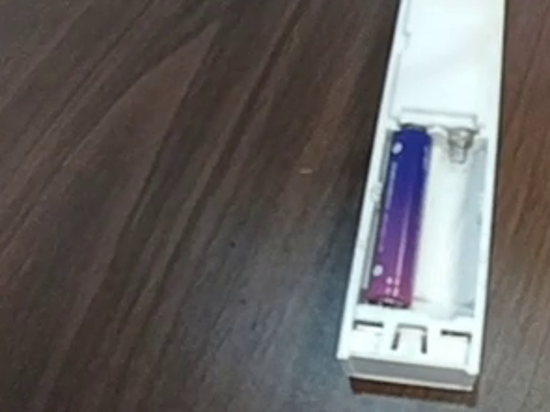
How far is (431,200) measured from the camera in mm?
140

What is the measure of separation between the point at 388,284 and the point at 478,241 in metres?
0.023

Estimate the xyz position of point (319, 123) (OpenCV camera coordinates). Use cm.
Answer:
(1.3, -2.3, 17.9)

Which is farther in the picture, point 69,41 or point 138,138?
point 69,41

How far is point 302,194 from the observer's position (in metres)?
0.169

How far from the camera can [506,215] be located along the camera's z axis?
15.5 centimetres

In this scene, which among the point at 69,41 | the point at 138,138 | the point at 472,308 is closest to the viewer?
the point at 472,308

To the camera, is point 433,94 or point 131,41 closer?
point 433,94

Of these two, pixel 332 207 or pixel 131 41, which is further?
pixel 131 41

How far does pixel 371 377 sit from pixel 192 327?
48 mm

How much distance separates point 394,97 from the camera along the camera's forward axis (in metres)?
0.151

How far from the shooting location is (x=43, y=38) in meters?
0.219

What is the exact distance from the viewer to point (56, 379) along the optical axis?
0.159 meters

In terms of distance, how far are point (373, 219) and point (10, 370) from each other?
10.9cm

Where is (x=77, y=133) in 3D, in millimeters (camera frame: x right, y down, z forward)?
(-64, -22, 195)

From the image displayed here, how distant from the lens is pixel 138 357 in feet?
0.518

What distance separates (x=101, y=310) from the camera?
0.166 metres

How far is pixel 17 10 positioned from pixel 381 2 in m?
0.144

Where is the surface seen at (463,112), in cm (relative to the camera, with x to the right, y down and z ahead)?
(4.5, -2.2, 14.5)

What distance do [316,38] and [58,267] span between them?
0.105 meters

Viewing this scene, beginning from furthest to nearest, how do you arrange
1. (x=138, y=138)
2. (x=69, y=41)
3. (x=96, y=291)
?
(x=69, y=41) > (x=138, y=138) > (x=96, y=291)

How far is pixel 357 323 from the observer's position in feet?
0.427

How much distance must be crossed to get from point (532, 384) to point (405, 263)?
0.043 m
